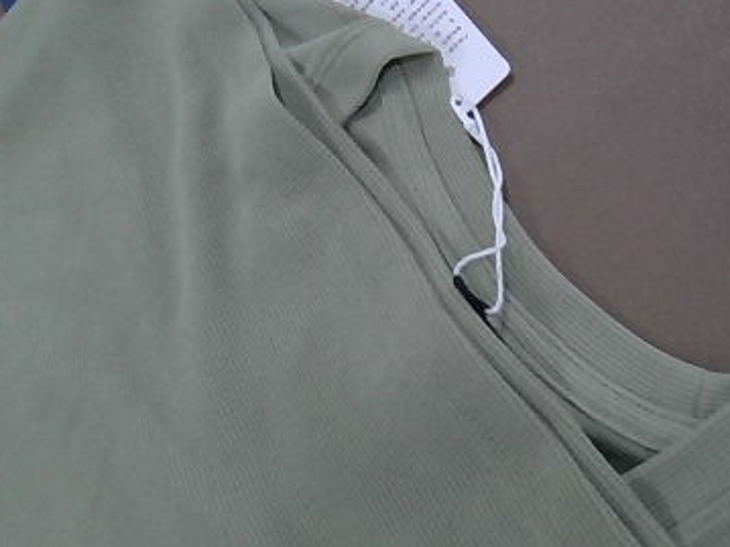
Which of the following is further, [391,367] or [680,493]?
[391,367]

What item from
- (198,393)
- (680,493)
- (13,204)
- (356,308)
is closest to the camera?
(680,493)

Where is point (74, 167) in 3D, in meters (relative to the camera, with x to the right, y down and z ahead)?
(-0.120, -0.043, 0.404)

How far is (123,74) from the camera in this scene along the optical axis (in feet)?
1.341

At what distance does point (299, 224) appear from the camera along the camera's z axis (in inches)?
13.03

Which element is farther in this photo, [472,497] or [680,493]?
[472,497]

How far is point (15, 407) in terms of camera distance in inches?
14.75

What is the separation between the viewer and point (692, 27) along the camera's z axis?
282 mm

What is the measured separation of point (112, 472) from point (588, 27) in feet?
0.731

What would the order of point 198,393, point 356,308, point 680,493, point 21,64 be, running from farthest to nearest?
point 21,64
point 198,393
point 356,308
point 680,493

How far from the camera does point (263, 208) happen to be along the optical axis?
0.340 m

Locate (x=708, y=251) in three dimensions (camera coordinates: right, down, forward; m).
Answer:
(0.096, -0.006, 0.257)

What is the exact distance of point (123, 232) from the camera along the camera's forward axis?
37.5cm

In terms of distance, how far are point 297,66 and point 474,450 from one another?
164mm

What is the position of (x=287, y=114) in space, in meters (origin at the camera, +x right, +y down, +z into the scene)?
(-0.027, -0.056, 0.342)

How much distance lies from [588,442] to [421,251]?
8.4 centimetres

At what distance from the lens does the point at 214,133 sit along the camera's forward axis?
0.369m

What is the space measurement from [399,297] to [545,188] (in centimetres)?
5.7

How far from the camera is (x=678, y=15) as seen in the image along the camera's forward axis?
0.286 m

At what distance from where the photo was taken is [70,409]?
359 mm

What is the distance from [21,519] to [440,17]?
0.238 m

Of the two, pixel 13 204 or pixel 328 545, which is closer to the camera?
pixel 328 545

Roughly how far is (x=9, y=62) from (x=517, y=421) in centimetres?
31.1
